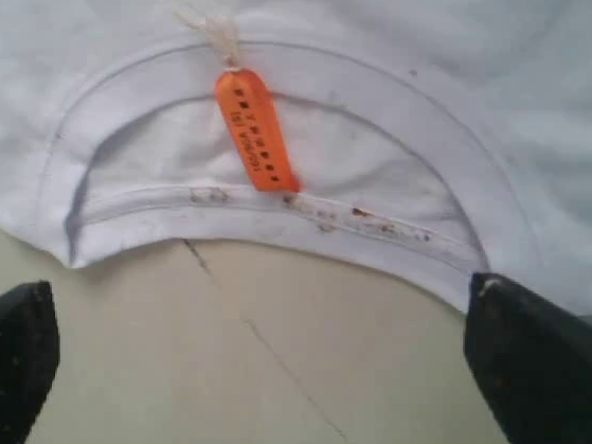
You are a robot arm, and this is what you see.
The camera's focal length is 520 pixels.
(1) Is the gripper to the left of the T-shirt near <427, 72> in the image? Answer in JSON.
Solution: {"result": true}
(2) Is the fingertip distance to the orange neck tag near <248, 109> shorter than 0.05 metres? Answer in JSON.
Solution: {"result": false}
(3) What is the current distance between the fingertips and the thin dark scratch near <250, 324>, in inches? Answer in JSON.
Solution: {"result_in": 4.9}
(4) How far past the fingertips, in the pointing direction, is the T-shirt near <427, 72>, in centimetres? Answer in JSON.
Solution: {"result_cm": 7.2}
